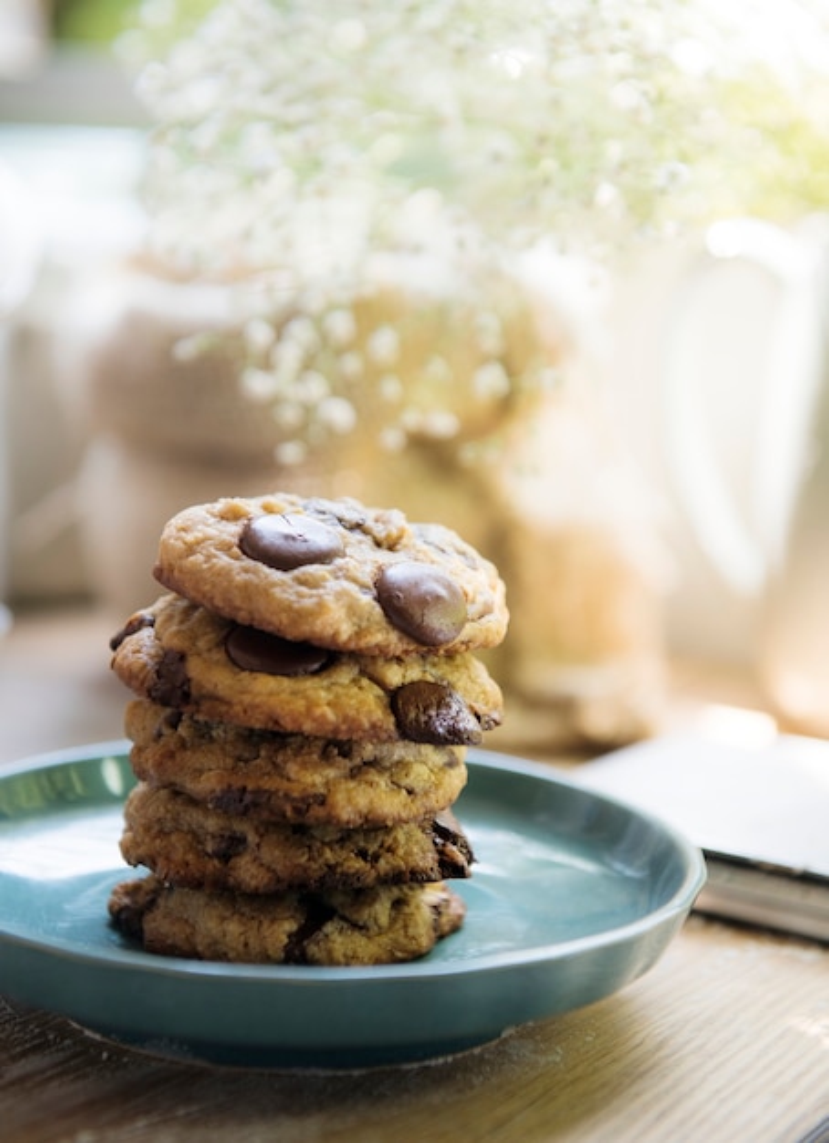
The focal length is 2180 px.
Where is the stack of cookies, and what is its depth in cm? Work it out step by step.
Pixel: (304, 731)
Opposite edges: (263, 961), (344, 501)
Span in pixels = √((344 - 263)² + (961 - 501)²) = 467 px
True span ≈ 9.5 cm
Depth = focal length · true span / span in pixels = 2180 · 9.5 / 467 = 44.3 cm
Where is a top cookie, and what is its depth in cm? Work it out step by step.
Pixel: (333, 574)
Opposite edges: (161, 541), (504, 607)
Span in pixels = √((504 - 161)² + (607 - 541)²) = 349 px
True span ≈ 7.0 cm
Depth = focal length · true span / span in pixels = 2180 · 7.0 / 349 = 43.7 cm
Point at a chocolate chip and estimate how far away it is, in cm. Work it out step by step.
Pixel: (272, 652)
Opposite edges: (225, 643), (325, 663)
Span in pixels = √((325 - 225)² + (663 - 643)²) = 102 px
True span ≈ 2.0 cm
Depth = focal length · true span / span in pixels = 2180 · 2.0 / 102 = 42.7 cm
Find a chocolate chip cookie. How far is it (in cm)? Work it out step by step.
Pixel: (302, 681)
Opposite edges: (112, 645), (499, 714)
Span in pixels = √((499 - 112)² + (714 - 645)²) = 393 px
True span ≈ 7.9 cm
Depth = focal length · true span / span in pixels = 2180 · 7.9 / 393 = 43.8 cm
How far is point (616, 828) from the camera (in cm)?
51.4
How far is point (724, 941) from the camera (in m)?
0.515
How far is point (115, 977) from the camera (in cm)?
40.1
